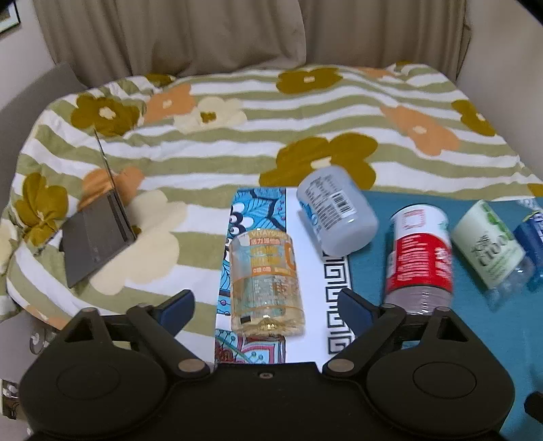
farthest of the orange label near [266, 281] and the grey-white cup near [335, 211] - The grey-white cup
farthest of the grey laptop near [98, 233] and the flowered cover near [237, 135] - The flowered cover
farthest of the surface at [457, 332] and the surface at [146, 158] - The surface at [146, 158]
